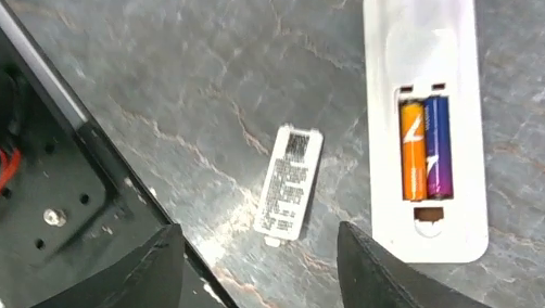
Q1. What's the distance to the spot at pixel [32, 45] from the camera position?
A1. The camera is 0.299 meters from the spot at pixel [32, 45].

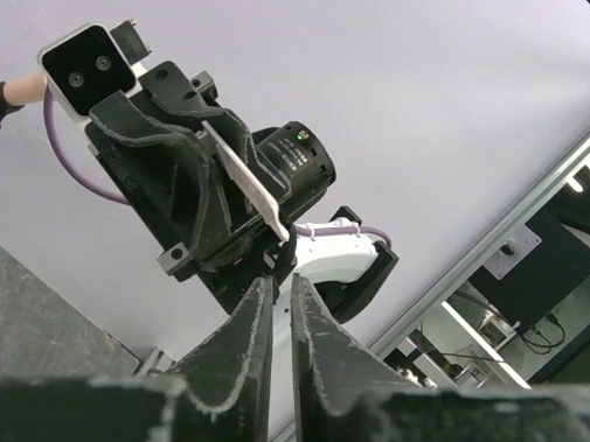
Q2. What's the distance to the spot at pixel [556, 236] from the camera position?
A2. The camera is 0.986 meters from the spot at pixel [556, 236].

